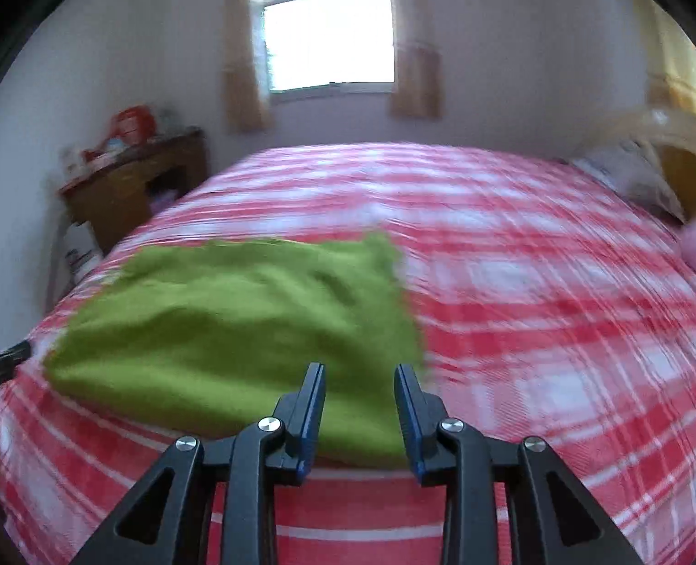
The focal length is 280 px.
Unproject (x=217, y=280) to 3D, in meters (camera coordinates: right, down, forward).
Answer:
(-0.153, -0.004, 0.307)

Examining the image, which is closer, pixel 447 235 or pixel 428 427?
pixel 428 427

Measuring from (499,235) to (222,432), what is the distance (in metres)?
0.427

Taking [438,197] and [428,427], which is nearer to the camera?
[428,427]

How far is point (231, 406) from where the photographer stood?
16.5 centimetres

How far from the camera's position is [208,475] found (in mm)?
59

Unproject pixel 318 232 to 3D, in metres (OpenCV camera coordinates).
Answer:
(-0.043, -0.075, 0.417)

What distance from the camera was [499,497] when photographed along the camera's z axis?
10.9 centimetres

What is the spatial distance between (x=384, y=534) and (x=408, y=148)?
3.892ft

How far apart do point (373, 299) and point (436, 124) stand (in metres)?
1.994

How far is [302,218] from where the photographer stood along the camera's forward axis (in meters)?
0.467

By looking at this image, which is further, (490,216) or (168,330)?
(490,216)

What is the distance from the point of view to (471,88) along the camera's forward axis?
1.526m

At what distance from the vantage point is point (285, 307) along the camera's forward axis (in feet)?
0.794

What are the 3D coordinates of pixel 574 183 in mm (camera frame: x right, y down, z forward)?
(817, -379, 736)

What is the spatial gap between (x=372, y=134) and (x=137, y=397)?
6.930 feet

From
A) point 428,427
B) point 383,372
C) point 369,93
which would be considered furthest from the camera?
point 369,93

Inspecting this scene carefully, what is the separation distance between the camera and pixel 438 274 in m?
0.313

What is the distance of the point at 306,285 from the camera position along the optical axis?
0.279 meters

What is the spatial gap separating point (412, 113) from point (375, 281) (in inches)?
73.60

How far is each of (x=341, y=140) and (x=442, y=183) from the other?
1.584 metres

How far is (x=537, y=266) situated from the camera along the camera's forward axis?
31.4 centimetres

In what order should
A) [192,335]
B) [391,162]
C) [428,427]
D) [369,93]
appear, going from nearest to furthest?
[428,427] < [192,335] < [391,162] < [369,93]
